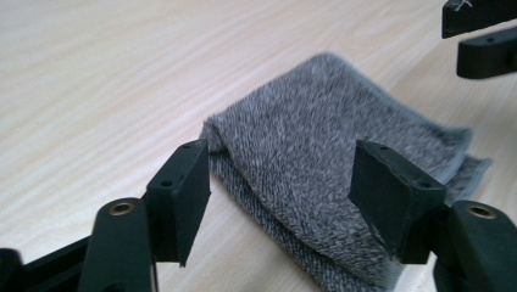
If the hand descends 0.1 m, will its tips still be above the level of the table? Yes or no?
No
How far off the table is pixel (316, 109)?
0.021 m
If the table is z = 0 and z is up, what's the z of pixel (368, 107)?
0.019 m
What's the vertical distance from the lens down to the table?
0.158 m
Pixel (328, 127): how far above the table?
0.016 m
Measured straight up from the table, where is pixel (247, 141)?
0.024 m
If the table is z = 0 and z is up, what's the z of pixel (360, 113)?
0.017 m
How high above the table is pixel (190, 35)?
0.000 m
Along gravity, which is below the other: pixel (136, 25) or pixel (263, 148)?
Pixel (136, 25)
